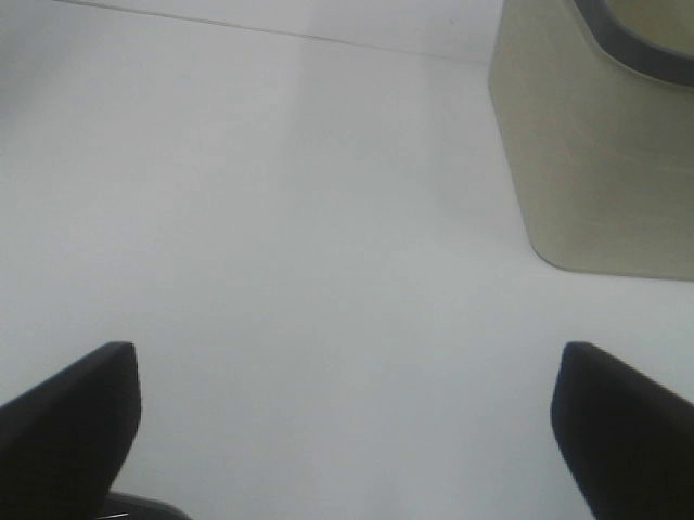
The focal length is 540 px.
Query: Relative to my fingertips, how far to the side is the beige box at <585, 141>, in cm?
Result: right by 17.4 centimetres
Query: What forward advance puts the fingertips level with the beige box at <585, 141>, in cm?
Result: 28.1 centimetres
